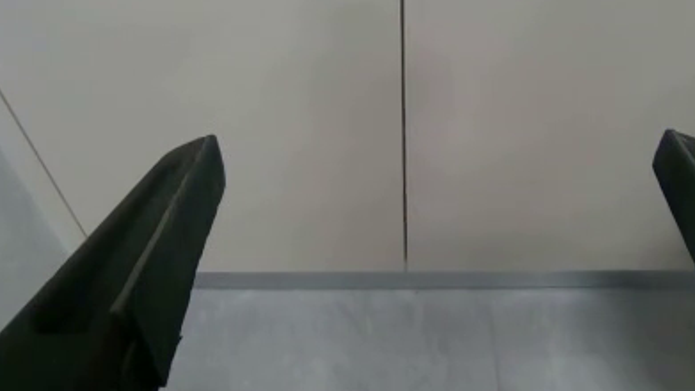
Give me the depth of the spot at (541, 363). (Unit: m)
0.789
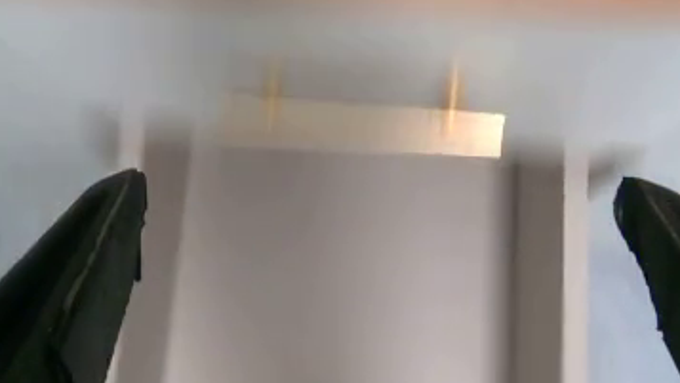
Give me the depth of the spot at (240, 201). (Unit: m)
0.610
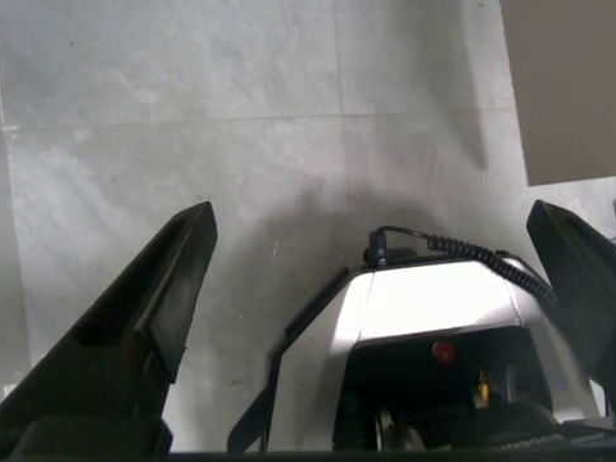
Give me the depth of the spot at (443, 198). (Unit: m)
0.801
